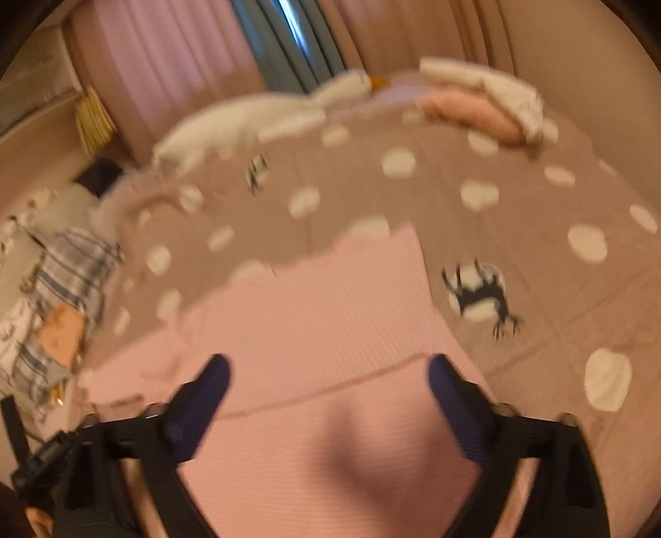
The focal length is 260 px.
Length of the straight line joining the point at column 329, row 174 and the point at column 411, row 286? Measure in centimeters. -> 33.2 centimeters.
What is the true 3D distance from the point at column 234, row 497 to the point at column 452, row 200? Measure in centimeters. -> 47.9 centimeters.
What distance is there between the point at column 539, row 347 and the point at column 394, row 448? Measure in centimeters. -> 16.5 centimeters.
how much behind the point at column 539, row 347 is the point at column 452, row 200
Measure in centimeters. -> 18.6 centimeters.
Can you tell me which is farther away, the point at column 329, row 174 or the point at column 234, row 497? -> The point at column 329, row 174.
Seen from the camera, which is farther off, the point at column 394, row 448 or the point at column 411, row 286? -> The point at column 411, row 286.
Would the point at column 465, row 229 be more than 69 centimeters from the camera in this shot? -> No.
